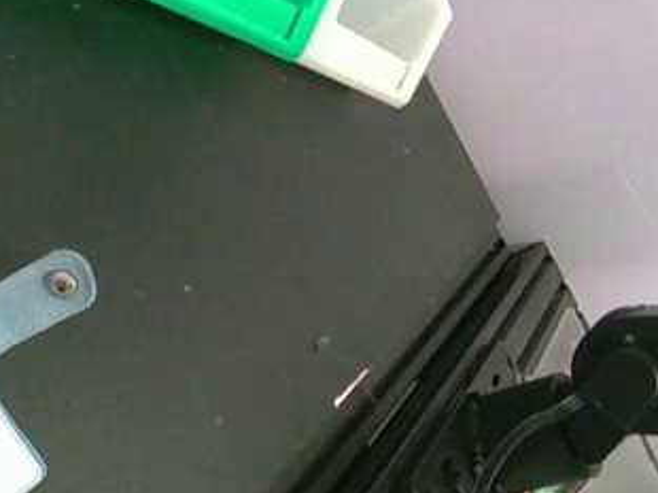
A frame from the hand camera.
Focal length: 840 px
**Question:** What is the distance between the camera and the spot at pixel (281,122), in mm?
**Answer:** about 489 millimeters

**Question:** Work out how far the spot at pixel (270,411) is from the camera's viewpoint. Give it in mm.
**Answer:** about 381 millimeters

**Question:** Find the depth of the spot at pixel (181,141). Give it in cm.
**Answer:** about 40.4 centimeters

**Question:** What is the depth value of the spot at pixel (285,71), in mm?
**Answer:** about 515 millimeters

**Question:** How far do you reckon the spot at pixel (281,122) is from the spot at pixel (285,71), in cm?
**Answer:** about 4.3 centimeters

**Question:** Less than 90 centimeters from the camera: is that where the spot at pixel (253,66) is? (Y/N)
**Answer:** Y

